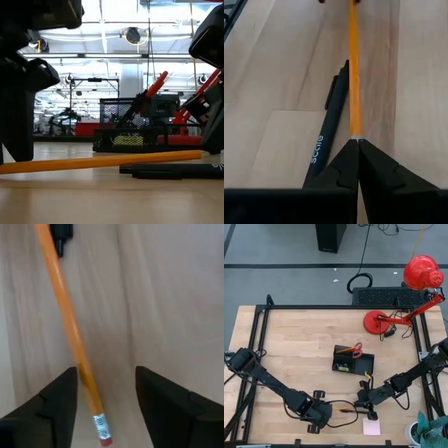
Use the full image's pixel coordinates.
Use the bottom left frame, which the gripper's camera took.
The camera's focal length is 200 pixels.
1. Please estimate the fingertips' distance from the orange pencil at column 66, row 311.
42 mm.
